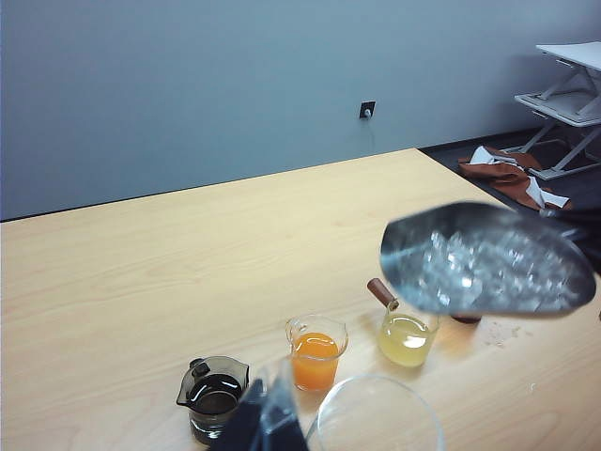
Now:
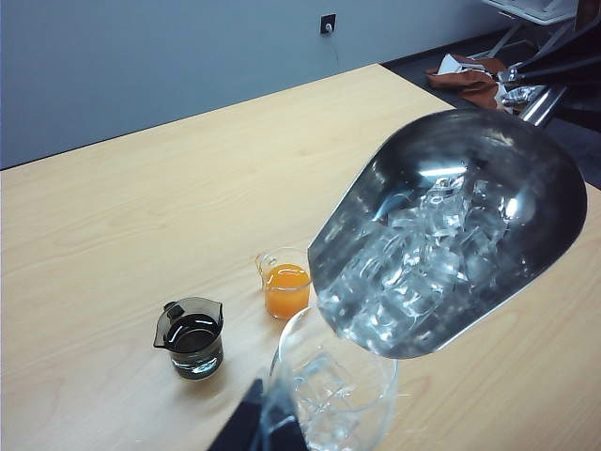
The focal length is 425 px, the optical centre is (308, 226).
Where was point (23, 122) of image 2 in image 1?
[74, 172]
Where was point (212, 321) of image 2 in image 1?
[237, 385]
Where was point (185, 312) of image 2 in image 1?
[210, 371]
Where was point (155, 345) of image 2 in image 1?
[177, 402]
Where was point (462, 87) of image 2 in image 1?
[494, 178]
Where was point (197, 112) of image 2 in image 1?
[236, 178]
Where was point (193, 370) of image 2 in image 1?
[210, 435]
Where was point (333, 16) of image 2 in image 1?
[373, 103]
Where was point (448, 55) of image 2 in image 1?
[481, 147]
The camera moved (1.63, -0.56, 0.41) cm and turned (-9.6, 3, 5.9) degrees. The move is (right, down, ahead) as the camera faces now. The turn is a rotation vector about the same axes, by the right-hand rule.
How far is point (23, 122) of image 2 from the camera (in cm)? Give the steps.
In image 1: (74, 172)
Lens distortion: small
Corrected for the turn = (74, 172) rotated by (9.6, -3, -5.9) degrees = (27, 122)
Parallax in x = 27 − 23 = 4 px, too small to triangulate
Estimated depth ≈ 161.7 cm
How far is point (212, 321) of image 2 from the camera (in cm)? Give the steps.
In image 1: (237, 385)
Lens distortion: small
Corrected for the turn = (237, 385) rotated by (9.6, -3, -5.9) degrees = (230, 316)
Parallax in x = 230 − 212 = 18 px
Pixels from centre = 230 − 308 = -78 px
Depth = (focal length × move right − pixels from centre × move ahead) ÷ parallax = (425 × 1.63 − (-78) × 0.41) ÷ 18 = (692.75 − (-31.98)) ÷ 18 = 724.73 ÷ 18 = 40.3 cm
